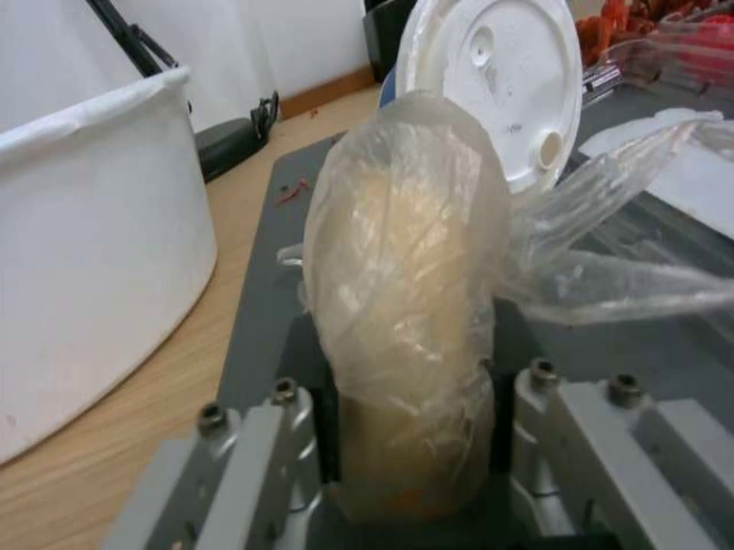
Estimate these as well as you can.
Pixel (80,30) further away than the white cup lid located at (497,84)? yep
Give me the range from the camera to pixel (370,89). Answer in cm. 55 cm
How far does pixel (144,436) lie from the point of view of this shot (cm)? 15 cm
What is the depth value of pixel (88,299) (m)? 0.16 m
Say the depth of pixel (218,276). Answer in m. 0.24 m
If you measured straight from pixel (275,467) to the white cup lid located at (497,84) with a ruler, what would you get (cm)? 14 cm
